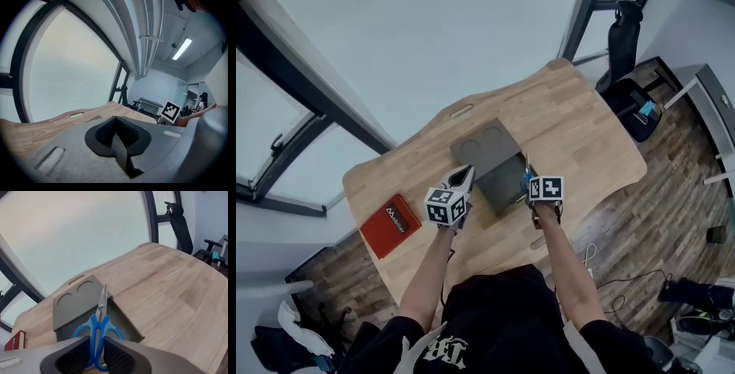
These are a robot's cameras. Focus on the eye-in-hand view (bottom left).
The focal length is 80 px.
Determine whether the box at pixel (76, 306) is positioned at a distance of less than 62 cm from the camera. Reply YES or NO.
YES

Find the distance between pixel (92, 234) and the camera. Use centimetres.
around 77.0 cm

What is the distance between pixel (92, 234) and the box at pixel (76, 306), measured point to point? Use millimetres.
around 771 mm

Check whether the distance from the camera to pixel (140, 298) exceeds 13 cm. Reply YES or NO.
YES

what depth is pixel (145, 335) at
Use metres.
around 0.197 m

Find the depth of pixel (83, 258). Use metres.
around 0.832 m

